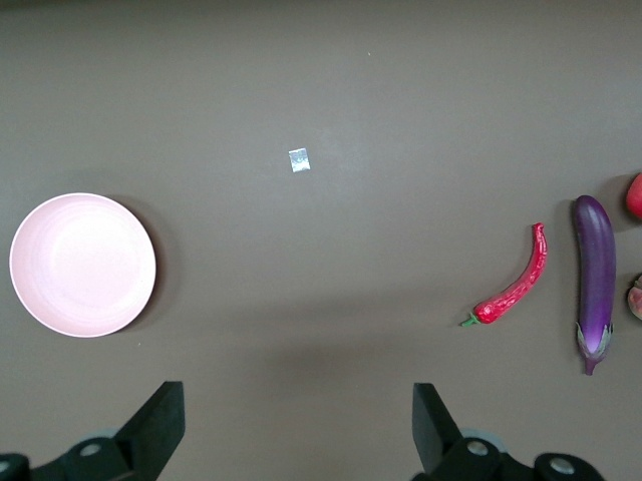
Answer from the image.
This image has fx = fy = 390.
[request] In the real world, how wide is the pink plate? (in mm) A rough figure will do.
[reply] 199mm
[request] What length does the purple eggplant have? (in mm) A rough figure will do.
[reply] 226mm
